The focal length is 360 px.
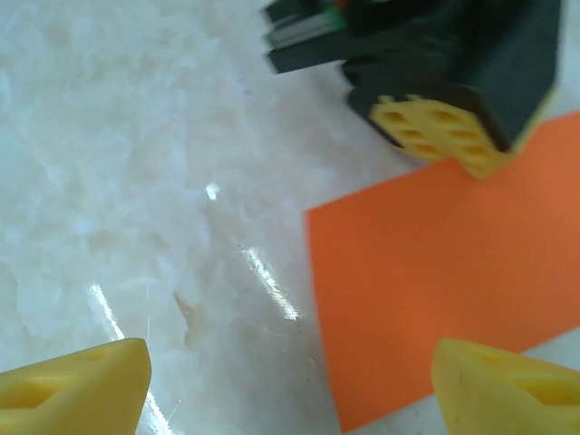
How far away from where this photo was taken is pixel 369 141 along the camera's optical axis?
19.7 centimetres

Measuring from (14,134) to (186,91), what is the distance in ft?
0.31

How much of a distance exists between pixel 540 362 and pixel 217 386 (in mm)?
126

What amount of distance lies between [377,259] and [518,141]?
8.1cm

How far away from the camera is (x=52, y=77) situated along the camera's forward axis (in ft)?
0.67

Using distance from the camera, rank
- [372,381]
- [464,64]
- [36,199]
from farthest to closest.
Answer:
[36,199]
[372,381]
[464,64]

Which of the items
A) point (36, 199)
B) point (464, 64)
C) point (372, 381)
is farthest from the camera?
point (36, 199)

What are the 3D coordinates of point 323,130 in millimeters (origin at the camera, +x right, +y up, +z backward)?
(19, 50, -198)

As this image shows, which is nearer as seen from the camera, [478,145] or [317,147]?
[478,145]

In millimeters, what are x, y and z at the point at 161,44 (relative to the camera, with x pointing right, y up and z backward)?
(-78, 107, -214)

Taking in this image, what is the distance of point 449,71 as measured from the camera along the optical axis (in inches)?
3.77

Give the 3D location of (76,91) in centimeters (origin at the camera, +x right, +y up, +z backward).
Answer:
(-12.3, 7.5, -20.2)

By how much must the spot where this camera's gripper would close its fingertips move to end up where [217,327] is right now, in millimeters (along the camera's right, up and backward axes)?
(-35, -14, -71)

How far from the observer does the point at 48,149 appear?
19.0cm

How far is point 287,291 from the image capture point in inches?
6.71

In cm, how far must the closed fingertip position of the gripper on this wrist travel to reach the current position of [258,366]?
7.4

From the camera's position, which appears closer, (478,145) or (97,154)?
(478,145)

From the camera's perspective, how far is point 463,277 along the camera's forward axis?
0.550ft

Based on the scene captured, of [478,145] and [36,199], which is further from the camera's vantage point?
[36,199]

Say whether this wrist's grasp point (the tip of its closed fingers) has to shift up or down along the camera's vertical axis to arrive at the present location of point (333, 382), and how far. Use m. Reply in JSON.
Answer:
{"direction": "down", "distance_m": 0.036}

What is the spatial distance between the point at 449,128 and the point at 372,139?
0.282 ft

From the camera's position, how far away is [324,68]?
0.694ft

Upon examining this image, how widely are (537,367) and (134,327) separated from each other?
15.4cm

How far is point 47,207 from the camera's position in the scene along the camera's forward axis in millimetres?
180

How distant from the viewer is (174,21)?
220 millimetres

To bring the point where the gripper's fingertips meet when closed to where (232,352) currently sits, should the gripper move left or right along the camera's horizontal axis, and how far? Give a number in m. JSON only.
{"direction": "left", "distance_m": 0.027}

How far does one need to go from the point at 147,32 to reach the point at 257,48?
69mm
